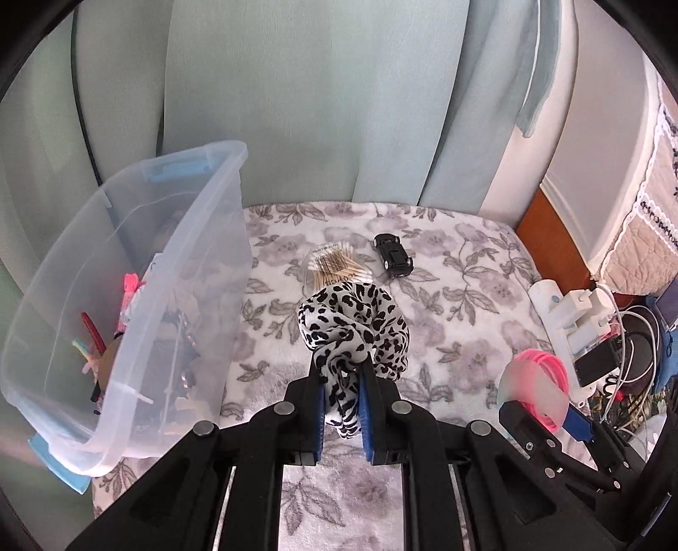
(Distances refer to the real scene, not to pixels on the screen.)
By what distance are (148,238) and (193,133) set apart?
0.530ft

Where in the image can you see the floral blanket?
(458,305)

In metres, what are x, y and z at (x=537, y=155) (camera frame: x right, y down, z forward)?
(0.347, -0.234, 0.304)

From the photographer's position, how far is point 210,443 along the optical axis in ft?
0.203

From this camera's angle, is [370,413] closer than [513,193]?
Yes

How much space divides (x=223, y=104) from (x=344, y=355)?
0.304 m

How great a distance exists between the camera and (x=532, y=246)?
35.8cm

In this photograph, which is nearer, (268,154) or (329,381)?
(329,381)

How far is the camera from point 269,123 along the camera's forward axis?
0.866 feet

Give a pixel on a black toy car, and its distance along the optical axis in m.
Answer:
[393,256], 0.313 m

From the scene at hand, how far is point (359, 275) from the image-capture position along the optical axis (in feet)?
0.979

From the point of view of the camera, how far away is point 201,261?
6.79 inches

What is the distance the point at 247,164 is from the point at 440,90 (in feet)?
0.888

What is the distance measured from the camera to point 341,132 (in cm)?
29.9

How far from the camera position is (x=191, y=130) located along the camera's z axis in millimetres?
247

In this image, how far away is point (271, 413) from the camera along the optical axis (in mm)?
77

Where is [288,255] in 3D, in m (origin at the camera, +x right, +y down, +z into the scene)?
(-0.065, -0.047, 0.344)

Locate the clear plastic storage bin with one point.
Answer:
(140, 296)

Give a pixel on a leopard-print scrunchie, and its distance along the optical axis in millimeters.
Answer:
(356, 328), 118 millimeters

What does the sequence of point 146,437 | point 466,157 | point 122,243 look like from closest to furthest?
point 146,437
point 122,243
point 466,157

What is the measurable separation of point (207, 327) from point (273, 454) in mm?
164
